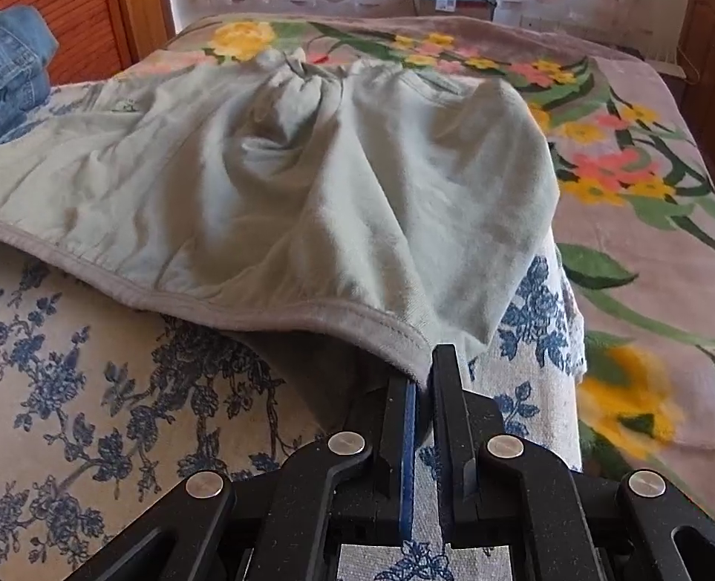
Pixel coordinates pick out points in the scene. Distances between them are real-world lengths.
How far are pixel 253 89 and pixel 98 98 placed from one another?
0.187 metres

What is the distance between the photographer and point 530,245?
0.198 meters

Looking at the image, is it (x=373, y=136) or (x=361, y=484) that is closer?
(x=361, y=484)

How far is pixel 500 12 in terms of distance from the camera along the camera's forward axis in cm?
161.5

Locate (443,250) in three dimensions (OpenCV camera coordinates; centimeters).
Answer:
(3.7, -1.8, 19.7)

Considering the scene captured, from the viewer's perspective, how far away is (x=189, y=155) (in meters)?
0.258

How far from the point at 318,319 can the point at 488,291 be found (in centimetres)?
7.8

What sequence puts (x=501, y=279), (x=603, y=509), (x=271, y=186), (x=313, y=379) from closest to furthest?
(x=603, y=509)
(x=313, y=379)
(x=501, y=279)
(x=271, y=186)

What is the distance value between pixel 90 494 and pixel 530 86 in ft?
3.445

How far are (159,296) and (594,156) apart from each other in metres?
0.769

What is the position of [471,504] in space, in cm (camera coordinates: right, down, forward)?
(1.8, 3.8, 7.2)

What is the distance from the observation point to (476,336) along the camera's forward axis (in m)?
0.167

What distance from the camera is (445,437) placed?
8.7 cm

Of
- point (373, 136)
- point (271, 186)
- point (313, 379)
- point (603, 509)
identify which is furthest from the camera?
point (373, 136)

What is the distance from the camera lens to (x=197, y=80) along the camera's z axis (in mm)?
347

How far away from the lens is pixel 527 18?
1600mm

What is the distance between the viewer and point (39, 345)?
18.9 cm

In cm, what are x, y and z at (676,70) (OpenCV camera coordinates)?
(134.6, -91.4, 143.0)

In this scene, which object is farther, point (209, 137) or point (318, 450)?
point (209, 137)

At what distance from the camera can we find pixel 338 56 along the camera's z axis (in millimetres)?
1051

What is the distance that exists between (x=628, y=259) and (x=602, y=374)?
0.208m

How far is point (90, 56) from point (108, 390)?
132.3cm
